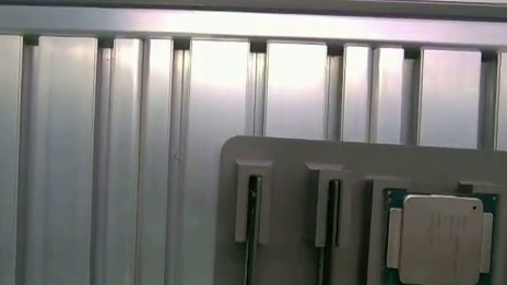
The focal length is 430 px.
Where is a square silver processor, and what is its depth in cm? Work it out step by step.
Pixel: (443, 225)
Edges: (400, 239), (482, 242)
Apparent size = √((482 − 400)² + (242 − 239)²) = 82 px
Real size ≈ 3.8 cm
Distance from the camera = focal length × real size ÷ apparent size = 430 × 3.8 ÷ 82 = 19.9 cm
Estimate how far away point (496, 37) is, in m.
0.219
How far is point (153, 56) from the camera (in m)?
0.223
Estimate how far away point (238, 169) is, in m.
0.197
